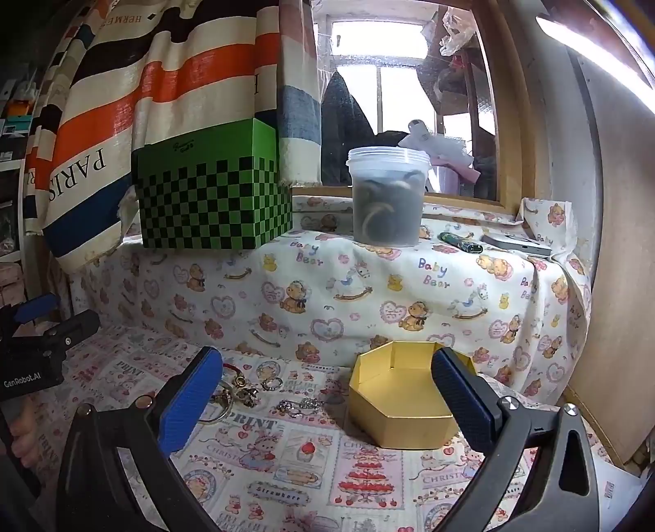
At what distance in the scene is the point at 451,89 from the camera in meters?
0.367

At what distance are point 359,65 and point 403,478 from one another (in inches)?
26.81

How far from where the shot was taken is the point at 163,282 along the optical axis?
0.300m

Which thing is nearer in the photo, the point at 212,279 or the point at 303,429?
the point at 303,429

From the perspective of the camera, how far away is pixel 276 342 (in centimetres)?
29.9

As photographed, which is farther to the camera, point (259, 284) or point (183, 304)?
point (183, 304)

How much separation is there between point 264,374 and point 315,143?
0.928 feet

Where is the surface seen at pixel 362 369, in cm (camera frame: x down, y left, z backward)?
(9.9, -3.7, -25.3)

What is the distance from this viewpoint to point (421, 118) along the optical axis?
410 mm

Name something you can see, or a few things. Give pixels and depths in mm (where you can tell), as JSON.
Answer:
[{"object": "green checkered box", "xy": [213, 192], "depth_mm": 228}, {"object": "silvery chain", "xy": [299, 406]}, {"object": "lidded plastic tub", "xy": [387, 197], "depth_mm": 244}, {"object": "little ring", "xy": [272, 384]}, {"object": "large ring", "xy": [223, 405]}, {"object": "gold octagonal box", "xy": [393, 401], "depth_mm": 222}]

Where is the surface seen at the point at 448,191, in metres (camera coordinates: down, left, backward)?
(-0.154, -0.221, -0.405)

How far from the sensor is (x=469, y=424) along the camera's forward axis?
6.5cm

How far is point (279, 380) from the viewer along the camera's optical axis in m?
0.258

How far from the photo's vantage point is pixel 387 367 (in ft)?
0.894

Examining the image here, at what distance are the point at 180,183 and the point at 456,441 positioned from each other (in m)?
0.372

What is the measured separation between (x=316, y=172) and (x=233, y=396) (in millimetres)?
276

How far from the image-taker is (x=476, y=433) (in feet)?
0.193

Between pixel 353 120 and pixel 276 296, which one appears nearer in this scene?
pixel 276 296
